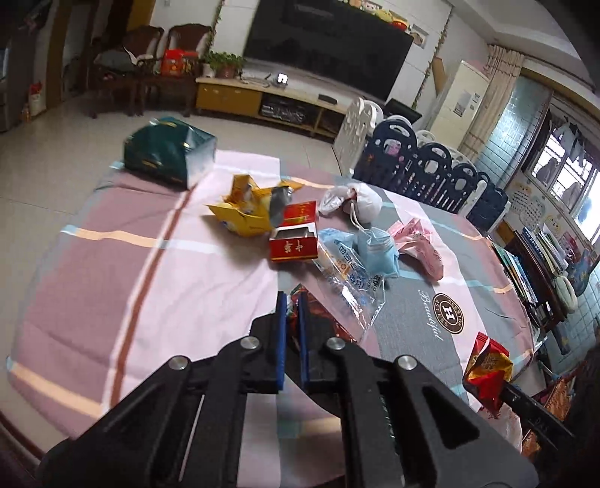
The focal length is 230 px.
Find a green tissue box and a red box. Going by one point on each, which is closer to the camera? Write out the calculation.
Green tissue box: at (169, 149), depth ≈ 30.3 cm
Red box: at (294, 239), depth ≈ 26.7 cm
Compare the depths: 26.7 < 30.3
Closer to the camera: red box
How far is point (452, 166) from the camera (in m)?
1.423
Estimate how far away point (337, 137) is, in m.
2.025
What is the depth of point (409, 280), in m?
0.337
